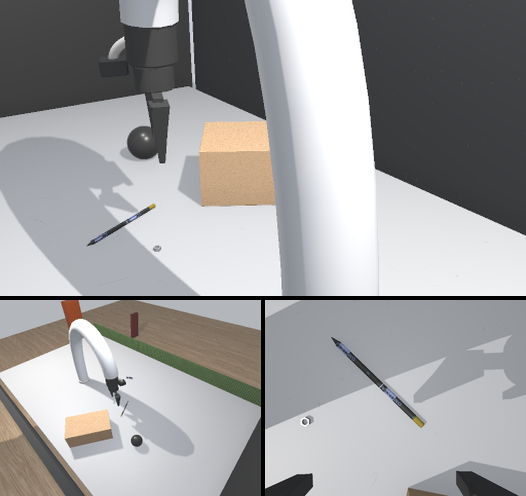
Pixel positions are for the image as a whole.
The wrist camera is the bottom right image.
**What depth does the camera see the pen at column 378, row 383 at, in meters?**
Around 0.224 m.

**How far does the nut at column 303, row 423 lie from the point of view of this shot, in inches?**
Somewhere near 9.0 in.

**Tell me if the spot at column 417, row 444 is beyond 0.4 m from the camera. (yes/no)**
no

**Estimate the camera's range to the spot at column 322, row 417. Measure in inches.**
Its depth is about 9.1 in.

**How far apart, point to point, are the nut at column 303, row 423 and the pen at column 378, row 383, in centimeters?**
Close to 10.0 cm.

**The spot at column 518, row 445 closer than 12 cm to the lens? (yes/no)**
no

